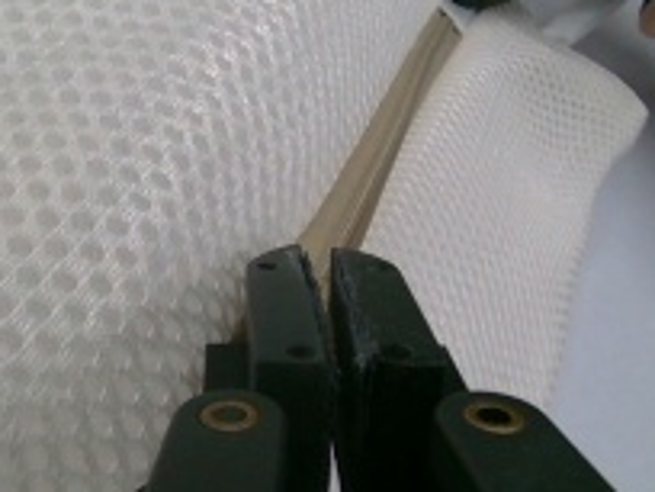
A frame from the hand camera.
Depth comparison between the spot at <203, 429> and the spot at <136, 339>: which is farther?
Answer:
The spot at <136, 339>
What's the camera's distance to the spot at <284, 120>? Measure in mm.
Answer:
164 mm
Looking at this photo, what's the depth of the spot at <383, 400>? Measure in mm.
Answer:
82 mm
Please determine how far apart the spot at <284, 120> and the spot at <91, 455> are. Measure in mm.
Answer:
90 mm
i need the depth for the spot at <91, 455>
Measure in mm.
Answer:
104 mm
